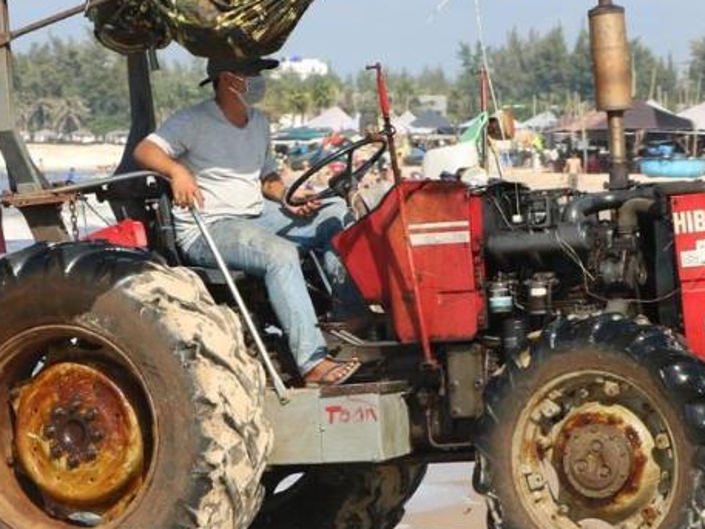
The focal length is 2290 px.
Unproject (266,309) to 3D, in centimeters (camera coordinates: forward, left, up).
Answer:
(884, 33, -17)

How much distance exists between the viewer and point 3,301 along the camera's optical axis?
8.45 m

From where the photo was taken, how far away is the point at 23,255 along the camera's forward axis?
28.0 feet

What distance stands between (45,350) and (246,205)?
94 cm

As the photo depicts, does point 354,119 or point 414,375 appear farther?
point 354,119

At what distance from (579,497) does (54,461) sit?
78.4 inches

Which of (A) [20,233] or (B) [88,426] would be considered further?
(A) [20,233]

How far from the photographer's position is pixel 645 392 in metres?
7.89

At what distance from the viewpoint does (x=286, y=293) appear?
27.8 ft

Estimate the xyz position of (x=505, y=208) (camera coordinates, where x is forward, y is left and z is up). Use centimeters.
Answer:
(859, -57, 21)

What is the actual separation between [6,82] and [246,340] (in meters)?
1.38

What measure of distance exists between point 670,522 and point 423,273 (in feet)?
4.37

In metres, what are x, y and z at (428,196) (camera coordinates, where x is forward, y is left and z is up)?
(8.44, -0.28, 0.25)

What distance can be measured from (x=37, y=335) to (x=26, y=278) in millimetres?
223

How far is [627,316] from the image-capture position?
8170 millimetres

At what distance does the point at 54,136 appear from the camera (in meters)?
40.8

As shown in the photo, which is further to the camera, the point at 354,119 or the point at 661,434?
the point at 354,119

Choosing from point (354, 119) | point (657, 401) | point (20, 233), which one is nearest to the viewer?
point (657, 401)

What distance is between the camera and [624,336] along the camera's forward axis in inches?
311

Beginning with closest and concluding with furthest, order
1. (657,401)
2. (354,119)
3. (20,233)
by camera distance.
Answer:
(657,401) → (20,233) → (354,119)

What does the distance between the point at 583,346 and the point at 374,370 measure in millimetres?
1007

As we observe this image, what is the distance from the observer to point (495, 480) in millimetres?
8046

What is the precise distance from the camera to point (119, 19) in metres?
8.61
